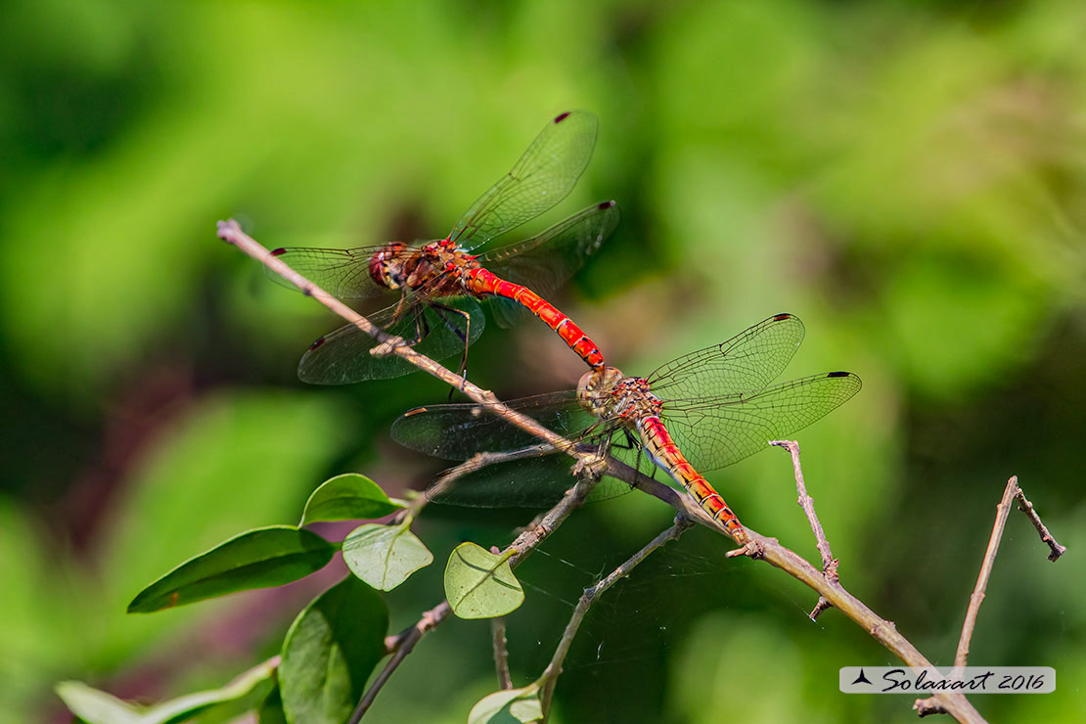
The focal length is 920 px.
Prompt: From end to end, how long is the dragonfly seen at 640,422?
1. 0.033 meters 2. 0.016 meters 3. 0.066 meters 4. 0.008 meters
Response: 3

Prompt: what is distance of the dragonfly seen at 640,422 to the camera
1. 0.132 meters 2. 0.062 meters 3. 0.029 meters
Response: 1

